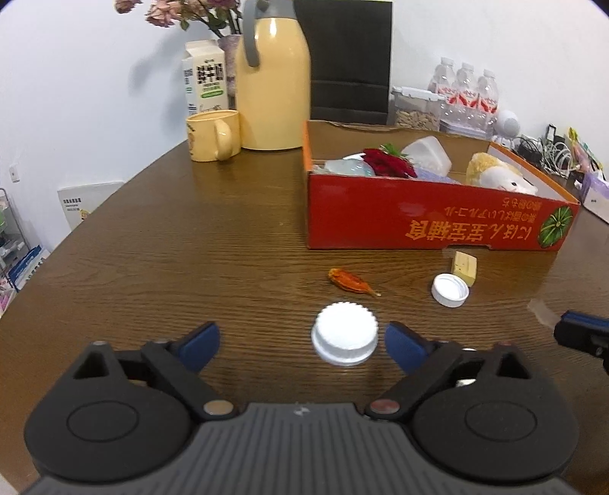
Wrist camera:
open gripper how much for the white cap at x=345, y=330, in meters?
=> Around 0.040 m.
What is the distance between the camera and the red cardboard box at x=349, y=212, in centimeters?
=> Around 22.4 cm.
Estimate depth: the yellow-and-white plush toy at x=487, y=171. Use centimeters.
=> Around 28.1 cm.
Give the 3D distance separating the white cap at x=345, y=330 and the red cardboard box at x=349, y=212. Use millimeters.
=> Around 100 mm.
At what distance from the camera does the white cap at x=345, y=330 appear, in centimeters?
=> Around 16.3 cm.
